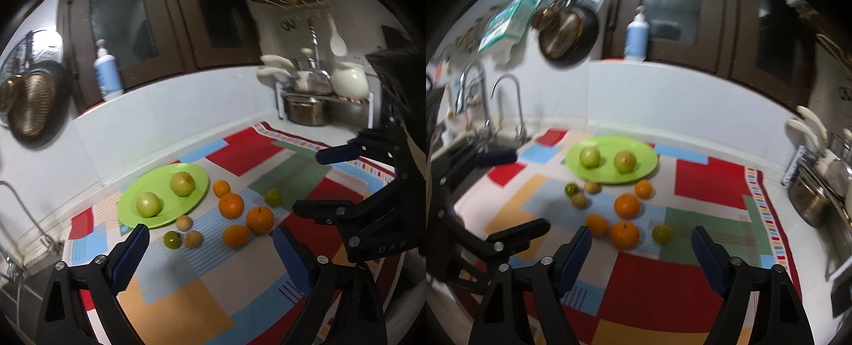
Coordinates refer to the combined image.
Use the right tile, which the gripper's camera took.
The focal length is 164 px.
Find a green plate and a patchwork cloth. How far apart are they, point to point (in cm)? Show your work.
Green plate: pixel (647, 158), depth ~ 40.1 cm
Patchwork cloth: pixel (705, 173), depth ~ 40.6 cm
Difference across the image ~ 15.8 cm
Depth difference = 40.6 - 40.1 = 0.5 cm
Total distance = sqrt(difference across the image**2 + depth difference**2) = sqrt(15.8**2 + 0.5**2) = 15.8 cm
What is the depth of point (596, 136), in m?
0.46
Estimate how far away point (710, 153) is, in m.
0.46
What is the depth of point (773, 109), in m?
0.34
